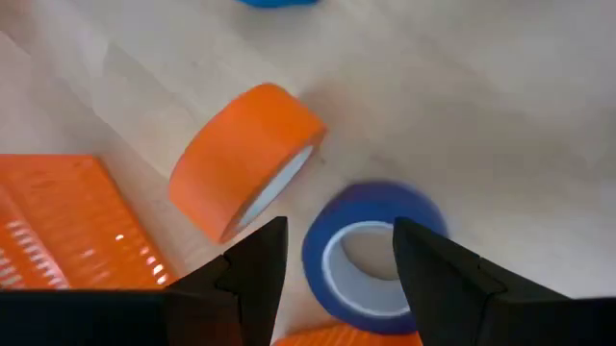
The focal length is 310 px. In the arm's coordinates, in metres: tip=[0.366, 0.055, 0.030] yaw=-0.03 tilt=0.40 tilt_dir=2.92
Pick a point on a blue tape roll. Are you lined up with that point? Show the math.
Blue tape roll: pixel (371, 252)
Going straight down, the gripper lands at: (349, 217)
Error right in the image ≈ 0.004 m
Error up in the image ≈ -0.029 m
Image right, in the arm's axes = (cos(yaw), sin(yaw)) = (cos(-0.03), sin(-0.03)) = (1.000, -0.030)
Image up, in the arm's axes = (-sin(yaw), cos(yaw)) = (0.030, 1.000)
Move = error right × image right + error up × image up = 0.004 × (1.000, -0.030) + (-0.029) × (0.030, 1.000) = (0.003, -0.029) m
Target = tip + move = (0.366, 0.055) + (0.003, -0.029) = (0.369, 0.026) m
Length of the move = √(0.003² + (-0.029)²) = 0.029 m
Lined up (within 0.02 m)? 0.029 ≥ 0.02, so no
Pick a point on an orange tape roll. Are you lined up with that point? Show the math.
Orange tape roll: pixel (244, 158)
Going straight down, the gripper lands at: (349, 217)
Error right in the image ≈ -0.024 m
Error up in the image ≈ 0.028 m
Image right, in the arm's axes = (cos(yaw), sin(yaw)) = (cos(-0.03), sin(-0.03)) = (1.000, -0.030)
Image up, in the arm's axes = (-sin(yaw), cos(yaw)) = (0.030, 1.000)
Move = error right × image right + error up × image up = -0.024 × (1.000, -0.030) + 0.028 × (0.030, 1.000) = (-0.023, 0.029) m
Target = tip + move = (0.366, 0.055) + (-0.023, 0.029) = (0.343, 0.084) m
Length of the move = √((-0.023)² + 0.029²) = 0.037 m
Lined up (within 0.02 m)? 0.037 ≥ 0.02, so no
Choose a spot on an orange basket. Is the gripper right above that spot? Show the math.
Orange basket: pixel (48, 231)
Going straight down, the gripper lands at: (349, 217)
Error right in the image ≈ -0.141 m
Error up in the image ≈ -0.018 m
Image right, in the arm's axes = (cos(yaw), sin(yaw)) = (cos(-0.03), sin(-0.03)) = (1.000, -0.030)
Image up, in the arm's axes = (-sin(yaw), cos(yaw)) = (0.030, 1.000)
Move = error right × image right + error up × image up = -0.141 × (1.000, -0.030) + (-0.018) × (0.030, 1.000) = (-0.142, -0.014) m
Target = tip + move = (0.366, 0.055) + (-0.142, -0.014) = (0.224, 0.041) m
Length of the move = √((-0.142)² + (-0.014)²) = 0.143 m
Lined up (within 0.02 m)? 0.143 ≥ 0.02, so no
